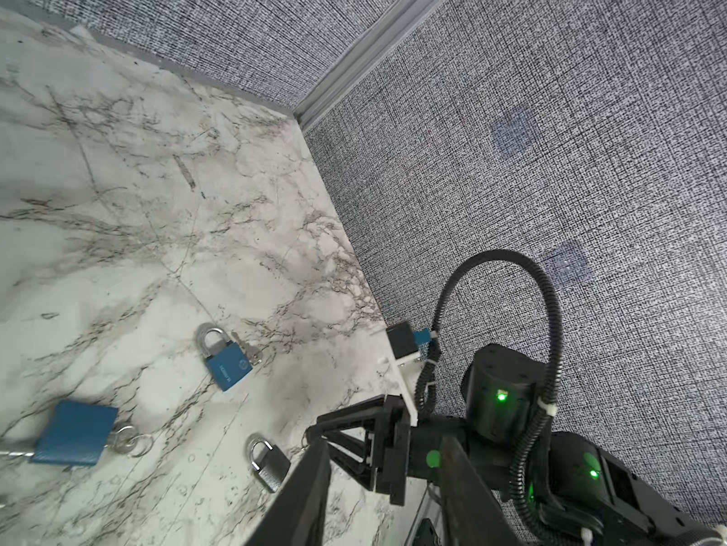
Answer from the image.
Given 30 centimetres, is the spot at <717, 253> nearer the camera than that? -> no
Need the closer of the spot at <689, 22> and the spot at <680, 412> to the camera. -> the spot at <689, 22>
distance camera the spot at <213, 390> -> roughly 31.7 centimetres
What's the camera depth reading for the spot at <384, 85>? -> roughly 61.9 centimetres
Quick one: depth of the spot at <600, 63>? -> roughly 44.9 centimetres
Could you tell me how far apart the spot at <135, 53> and the spot at <384, 85> really are? -> roughly 40.1 centimetres
